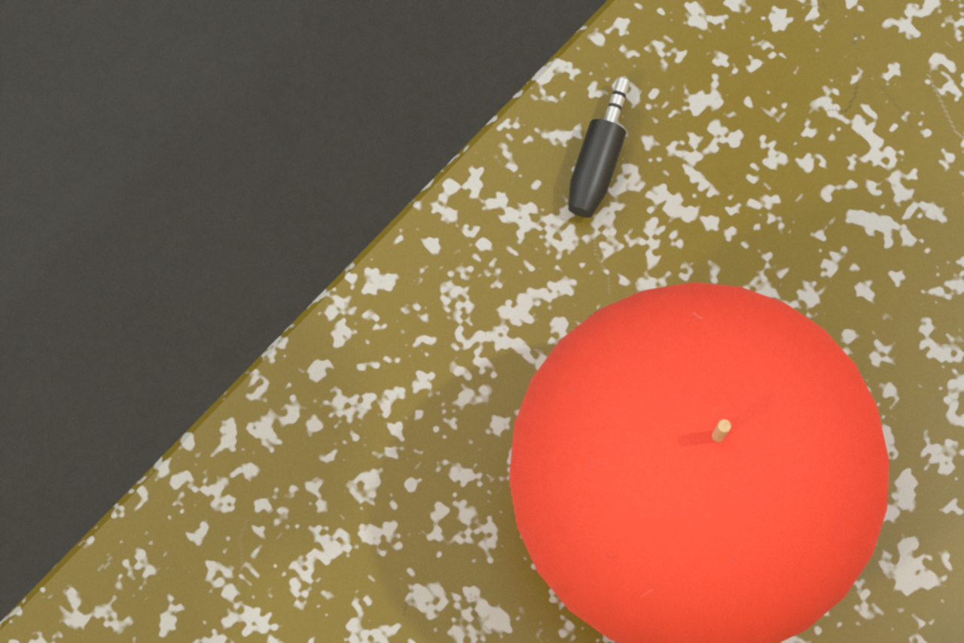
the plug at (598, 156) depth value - 443 millimeters
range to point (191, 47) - 1446 millimeters
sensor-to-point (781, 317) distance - 376 millimeters
